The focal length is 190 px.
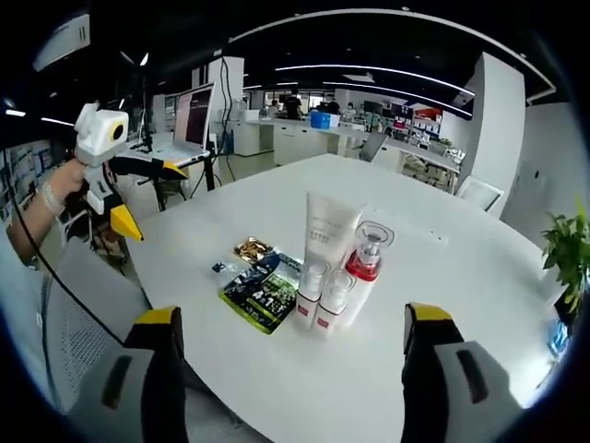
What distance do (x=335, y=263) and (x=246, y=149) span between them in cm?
369.3

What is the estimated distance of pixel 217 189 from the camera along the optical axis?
0.637 m

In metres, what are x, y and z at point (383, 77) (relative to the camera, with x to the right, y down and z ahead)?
(2.529, -4.027, 3.923)

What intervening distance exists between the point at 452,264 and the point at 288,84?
6.109 m

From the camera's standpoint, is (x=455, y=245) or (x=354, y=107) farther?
(x=354, y=107)

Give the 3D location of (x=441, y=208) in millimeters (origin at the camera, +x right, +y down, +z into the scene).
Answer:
(607, -55, 628)

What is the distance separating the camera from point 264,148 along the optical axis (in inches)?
146.25

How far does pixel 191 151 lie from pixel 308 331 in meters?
0.645

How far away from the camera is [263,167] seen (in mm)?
3097

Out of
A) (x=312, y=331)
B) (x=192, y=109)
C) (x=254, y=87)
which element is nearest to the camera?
(x=312, y=331)

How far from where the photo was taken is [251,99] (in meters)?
4.880

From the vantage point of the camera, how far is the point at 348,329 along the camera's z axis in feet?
0.810

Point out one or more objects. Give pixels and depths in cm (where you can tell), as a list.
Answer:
- red collar (367,259): 18.6 cm
- white tube (329,228): 19.8 cm
- white mesh chair (81,343)
- potted plant (567,250)

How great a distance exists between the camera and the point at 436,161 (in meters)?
1.776

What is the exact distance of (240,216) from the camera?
501mm

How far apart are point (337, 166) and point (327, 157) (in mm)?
188

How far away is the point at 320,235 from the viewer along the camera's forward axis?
0.677 ft
